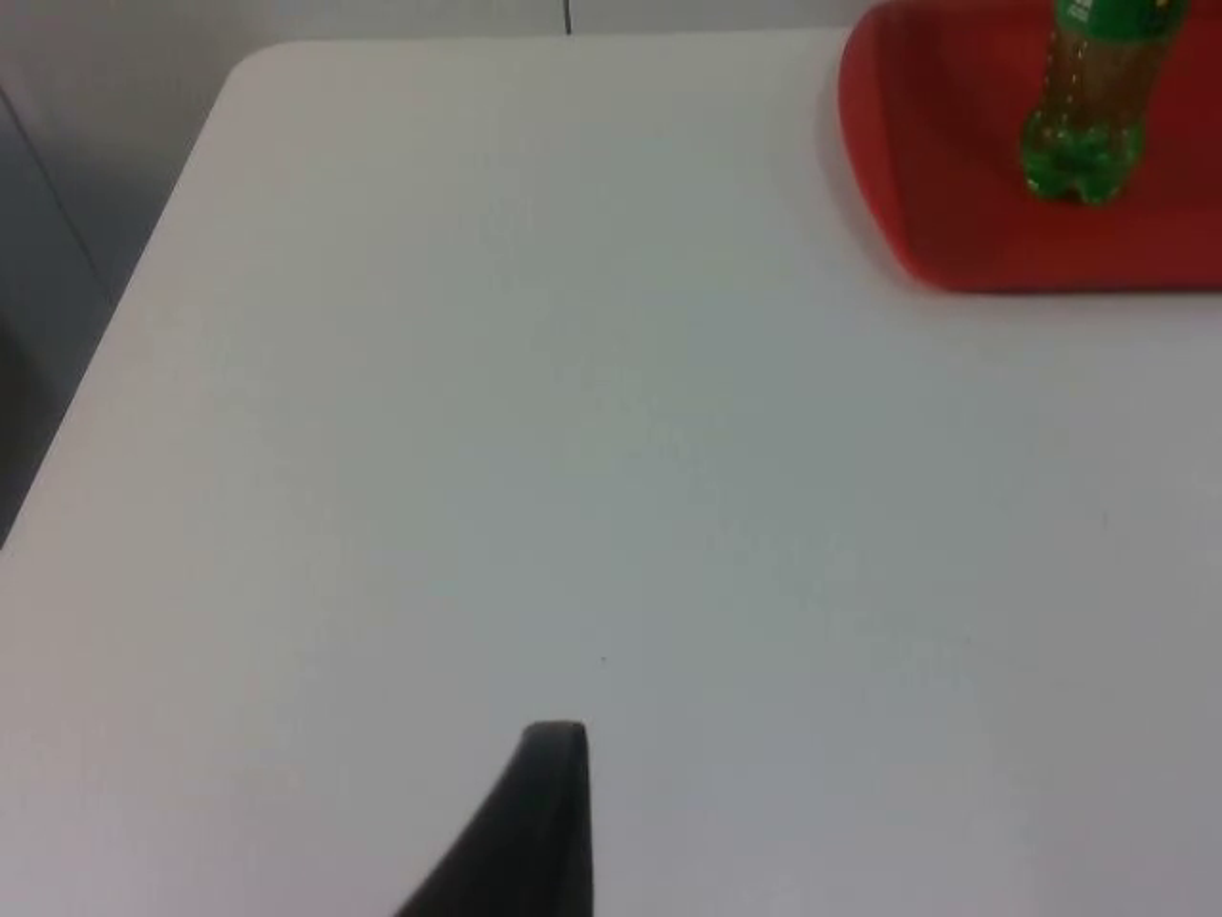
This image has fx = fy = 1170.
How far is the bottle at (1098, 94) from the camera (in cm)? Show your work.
True size ≈ 5.0 cm
Opposite edges: (1044, 81), (1146, 106)
Apparent size = √((1146 − 1044)² + (106 − 81)²) = 105 px
Depth = focal length × true size / apparent size = 1170 × 5.0 / 105 = 55.7 cm
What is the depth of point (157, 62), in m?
0.778
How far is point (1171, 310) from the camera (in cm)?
55.9
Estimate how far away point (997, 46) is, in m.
0.702
